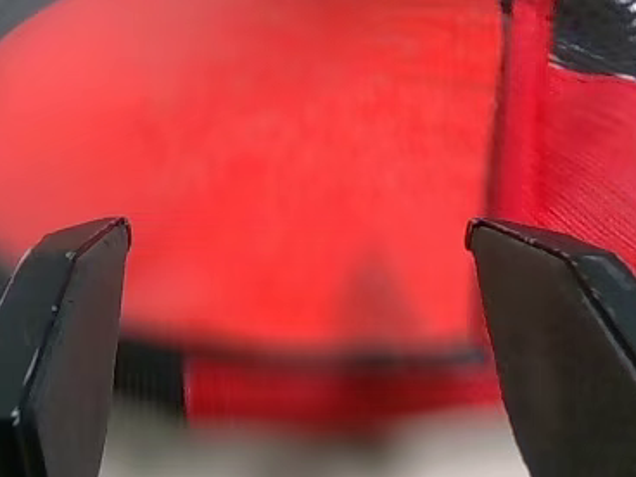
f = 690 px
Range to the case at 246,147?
17.7 cm
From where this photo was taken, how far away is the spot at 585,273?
7.9 cm
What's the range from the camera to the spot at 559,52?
19.5 cm
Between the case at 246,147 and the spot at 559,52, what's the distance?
9.3 cm
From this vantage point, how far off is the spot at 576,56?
19.4 cm
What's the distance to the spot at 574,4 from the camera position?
20.5 cm
